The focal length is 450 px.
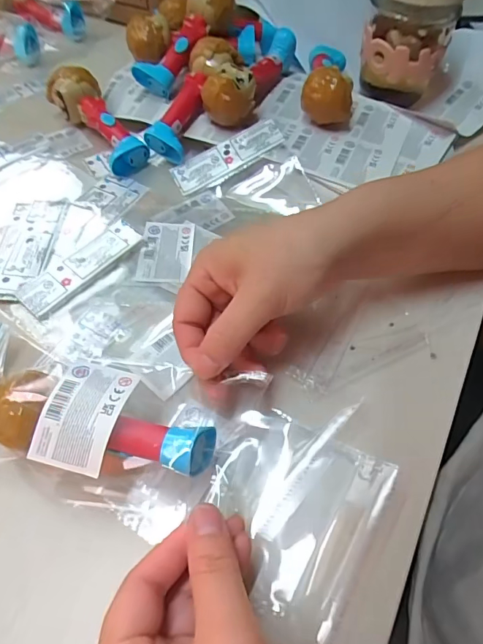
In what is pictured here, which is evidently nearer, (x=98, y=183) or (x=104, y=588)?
(x=104, y=588)

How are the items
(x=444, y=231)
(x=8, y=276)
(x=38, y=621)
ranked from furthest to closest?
1. (x=8, y=276)
2. (x=444, y=231)
3. (x=38, y=621)

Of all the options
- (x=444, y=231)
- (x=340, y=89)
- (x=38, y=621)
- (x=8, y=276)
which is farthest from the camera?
(x=340, y=89)

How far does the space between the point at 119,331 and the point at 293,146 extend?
0.218 meters

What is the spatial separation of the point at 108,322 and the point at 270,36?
360 mm

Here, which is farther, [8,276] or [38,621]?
[8,276]

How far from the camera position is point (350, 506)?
9.80 inches

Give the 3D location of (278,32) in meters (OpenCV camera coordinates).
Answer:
(0.037, -0.287, 0.443)

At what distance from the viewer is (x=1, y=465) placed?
24.5 cm

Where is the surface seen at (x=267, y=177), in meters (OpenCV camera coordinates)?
(0.022, -0.122, 0.379)

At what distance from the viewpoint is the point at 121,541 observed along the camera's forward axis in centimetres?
24.9

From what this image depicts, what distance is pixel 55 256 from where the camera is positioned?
1.140ft

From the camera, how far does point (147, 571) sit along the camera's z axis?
0.197 meters

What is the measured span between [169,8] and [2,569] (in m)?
0.494

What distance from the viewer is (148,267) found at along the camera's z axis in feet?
1.123

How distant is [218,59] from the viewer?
40.2 cm

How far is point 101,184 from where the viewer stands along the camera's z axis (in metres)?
0.394

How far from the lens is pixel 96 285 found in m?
0.330

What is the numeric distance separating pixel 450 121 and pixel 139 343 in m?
0.367

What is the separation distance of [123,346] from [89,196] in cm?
15.1

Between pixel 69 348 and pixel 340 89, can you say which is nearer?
pixel 69 348

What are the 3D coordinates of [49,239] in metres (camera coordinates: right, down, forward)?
(-0.150, -0.065, 0.354)

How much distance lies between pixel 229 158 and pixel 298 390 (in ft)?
0.704
